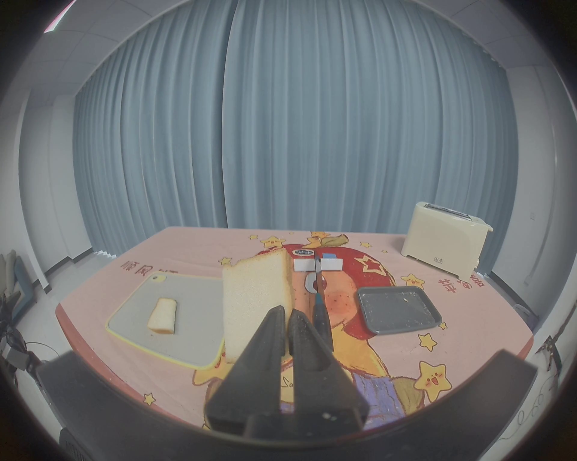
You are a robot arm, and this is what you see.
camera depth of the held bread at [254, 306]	9.4 cm
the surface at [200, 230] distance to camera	59.4 cm
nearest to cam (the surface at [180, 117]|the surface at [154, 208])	the surface at [180, 117]
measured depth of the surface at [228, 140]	89.3 cm
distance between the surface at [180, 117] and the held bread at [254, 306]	141.6 cm
